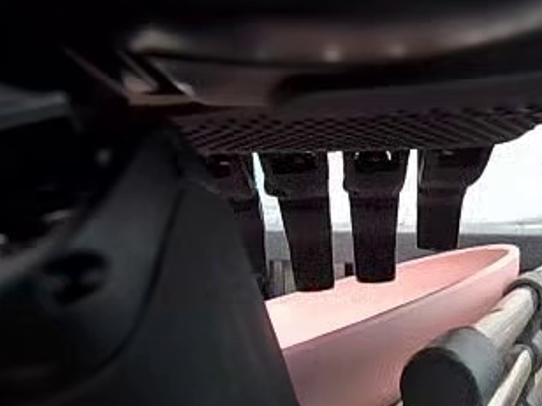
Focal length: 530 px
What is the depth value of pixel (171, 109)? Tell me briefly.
Approximately 6.7 centimeters.

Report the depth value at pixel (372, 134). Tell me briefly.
About 7.9 centimeters.

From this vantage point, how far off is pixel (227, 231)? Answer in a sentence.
The depth is 7.0 centimeters.

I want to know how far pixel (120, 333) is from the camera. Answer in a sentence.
The depth is 5.7 centimeters.

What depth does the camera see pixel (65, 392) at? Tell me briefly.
5.6 centimeters.

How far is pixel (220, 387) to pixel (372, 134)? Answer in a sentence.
It comes to 4.0 centimeters.

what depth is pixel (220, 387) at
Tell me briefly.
Approximately 6.6 centimeters.

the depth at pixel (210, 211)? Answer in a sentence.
I'd say 6.8 centimeters.

